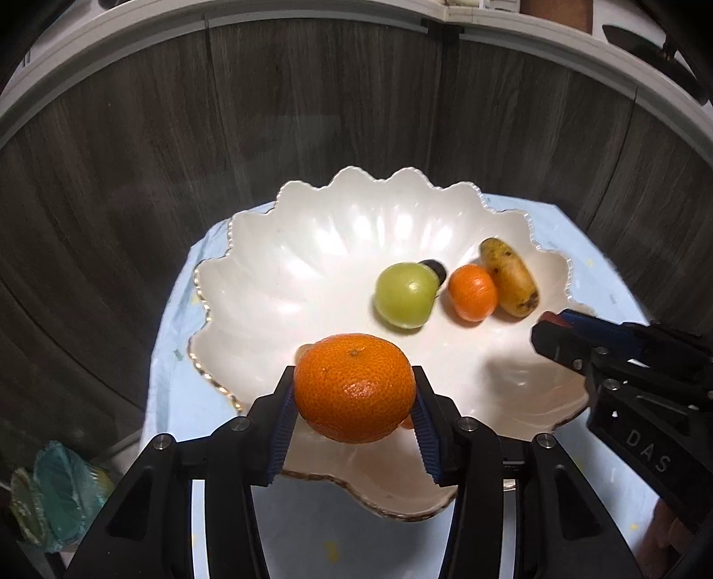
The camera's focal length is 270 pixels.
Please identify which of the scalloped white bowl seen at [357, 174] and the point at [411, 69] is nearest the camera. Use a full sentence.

Of the two, the scalloped white bowl seen at [357, 174] and the point at [411, 69], the one nearest the camera is the scalloped white bowl seen at [357, 174].

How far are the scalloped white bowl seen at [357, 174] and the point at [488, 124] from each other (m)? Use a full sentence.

The point at [488, 124] lies at a distance from the scalloped white bowl seen at [357, 174] of about 0.366 metres.

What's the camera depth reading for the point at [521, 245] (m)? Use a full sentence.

Seen from the camera, the point at [521, 245] lies at a depth of 0.217 metres.

